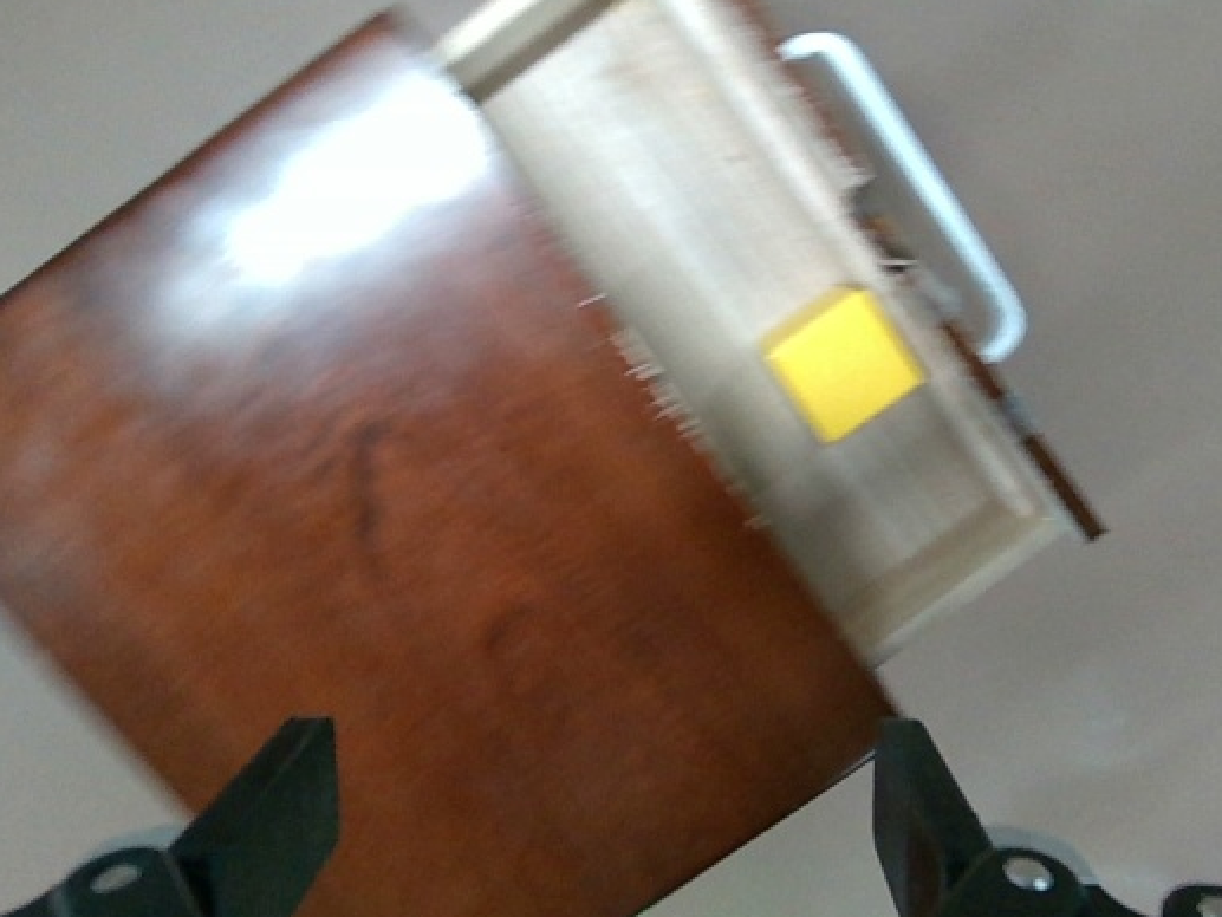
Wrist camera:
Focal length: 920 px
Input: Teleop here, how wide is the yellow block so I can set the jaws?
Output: About 5.1 cm.
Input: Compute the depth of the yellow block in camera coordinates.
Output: Roughly 38.9 cm from the viewpoint.
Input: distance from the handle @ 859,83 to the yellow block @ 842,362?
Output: Around 14.3 cm, point to point.
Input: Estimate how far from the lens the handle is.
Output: I'd say 43.4 cm.
